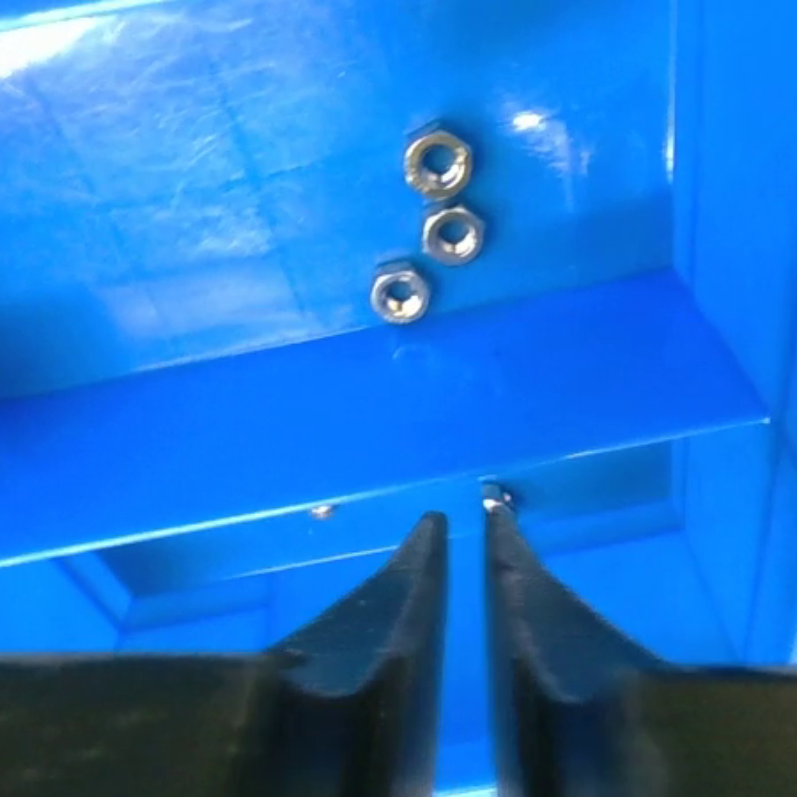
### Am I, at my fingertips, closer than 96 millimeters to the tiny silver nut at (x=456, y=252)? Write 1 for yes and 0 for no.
1

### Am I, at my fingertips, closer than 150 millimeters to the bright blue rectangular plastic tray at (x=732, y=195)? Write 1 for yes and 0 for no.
1

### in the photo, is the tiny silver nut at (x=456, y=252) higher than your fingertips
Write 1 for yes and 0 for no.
1

